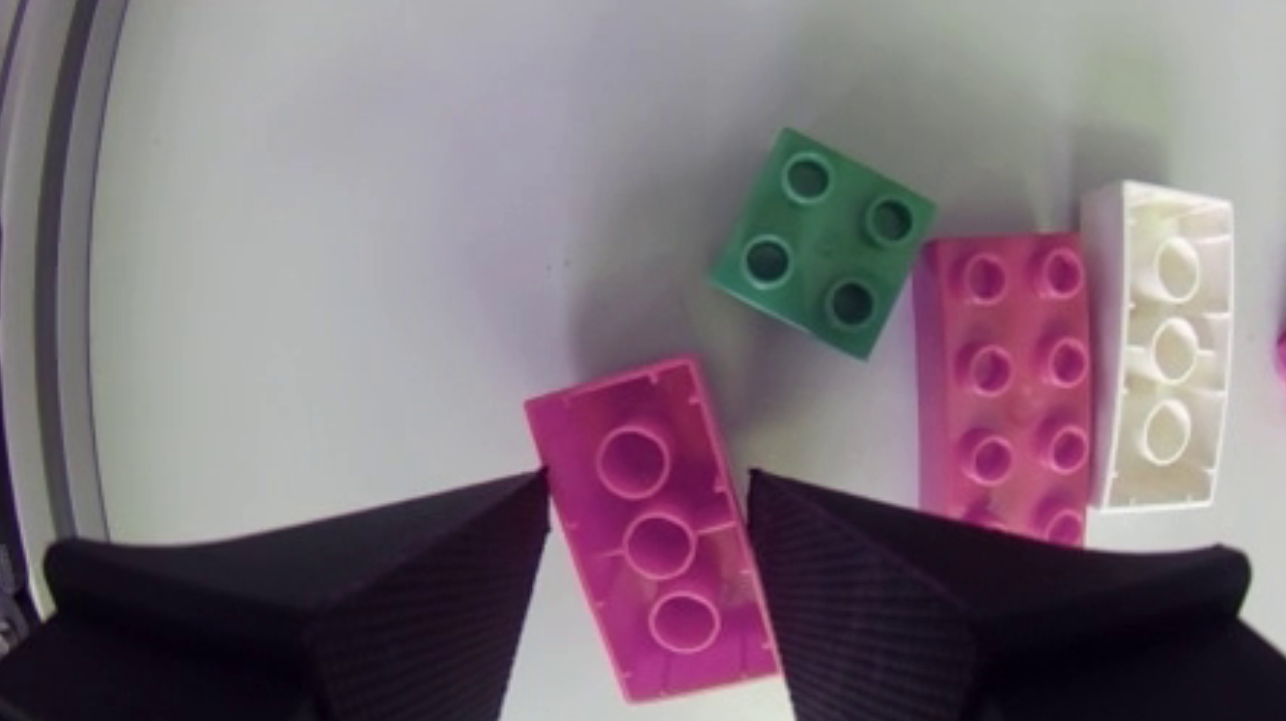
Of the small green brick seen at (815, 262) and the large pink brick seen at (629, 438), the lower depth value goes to the small green brick.
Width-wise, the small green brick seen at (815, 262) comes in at 3.0 cm.
